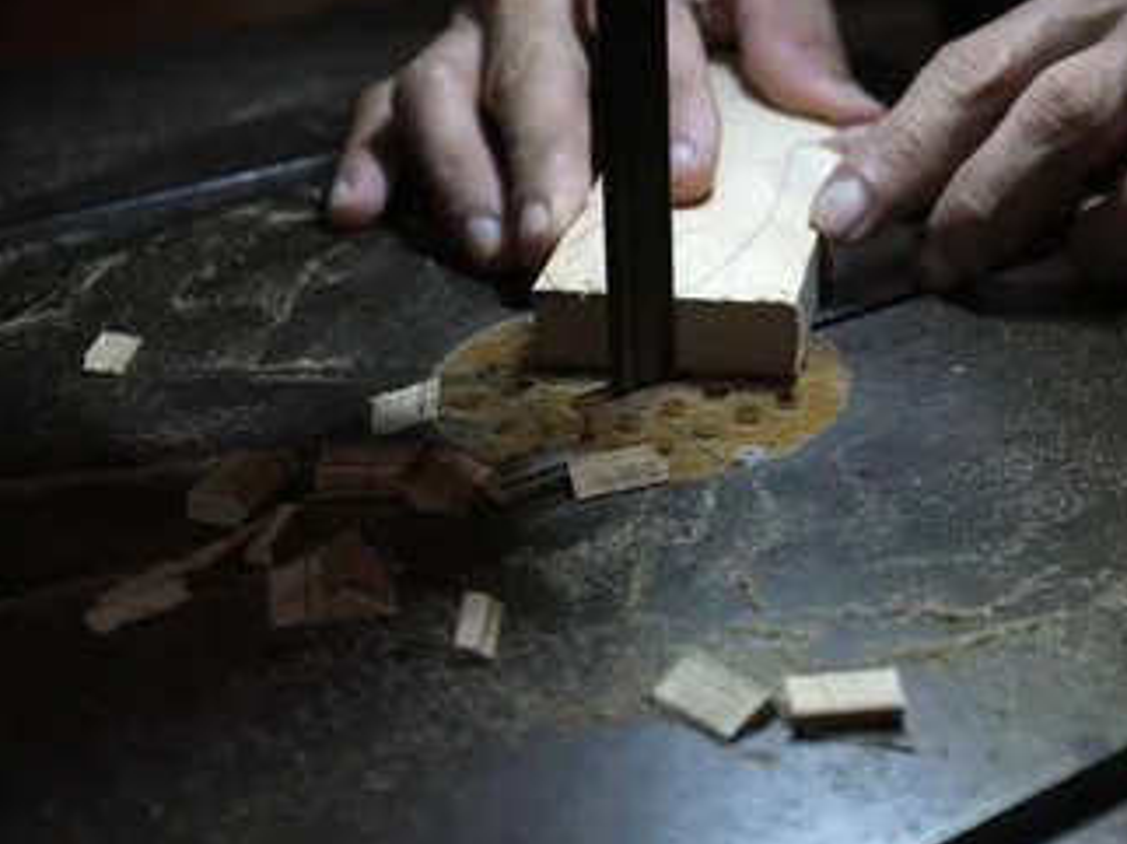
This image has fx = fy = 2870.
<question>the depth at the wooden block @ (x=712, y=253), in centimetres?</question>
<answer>65.7 cm</answer>
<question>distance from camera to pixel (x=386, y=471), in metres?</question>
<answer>0.601 m</answer>
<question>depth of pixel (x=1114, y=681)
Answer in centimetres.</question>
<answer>54.3 cm</answer>
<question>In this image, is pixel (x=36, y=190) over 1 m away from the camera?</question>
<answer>Nope</answer>
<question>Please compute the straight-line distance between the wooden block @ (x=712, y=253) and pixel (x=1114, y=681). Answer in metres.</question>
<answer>0.160 m</answer>
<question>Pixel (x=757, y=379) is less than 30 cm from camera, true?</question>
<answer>Nope</answer>
